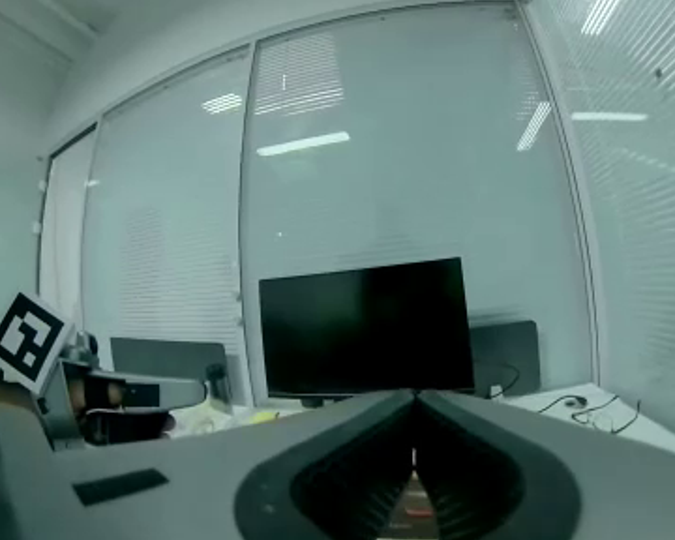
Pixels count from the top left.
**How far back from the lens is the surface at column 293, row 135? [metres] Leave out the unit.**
1.072

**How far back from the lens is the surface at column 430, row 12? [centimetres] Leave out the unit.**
91.9

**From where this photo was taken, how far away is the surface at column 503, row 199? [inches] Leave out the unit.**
31.4

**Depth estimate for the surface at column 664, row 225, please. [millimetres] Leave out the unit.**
344

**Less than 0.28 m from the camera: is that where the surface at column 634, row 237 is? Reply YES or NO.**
NO

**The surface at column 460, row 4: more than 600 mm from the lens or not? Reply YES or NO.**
YES

